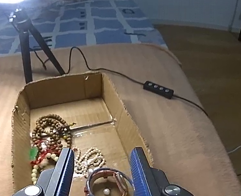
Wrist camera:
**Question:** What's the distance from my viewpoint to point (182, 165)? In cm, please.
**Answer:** 30.6 cm

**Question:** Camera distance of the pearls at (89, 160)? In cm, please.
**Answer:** 29.7 cm

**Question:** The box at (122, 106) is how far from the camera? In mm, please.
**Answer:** 318 mm

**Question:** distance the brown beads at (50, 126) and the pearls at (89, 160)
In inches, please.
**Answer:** 3.9 in

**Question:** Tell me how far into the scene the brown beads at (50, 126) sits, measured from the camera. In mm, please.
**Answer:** 338 mm

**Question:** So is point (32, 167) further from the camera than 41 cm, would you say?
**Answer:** no

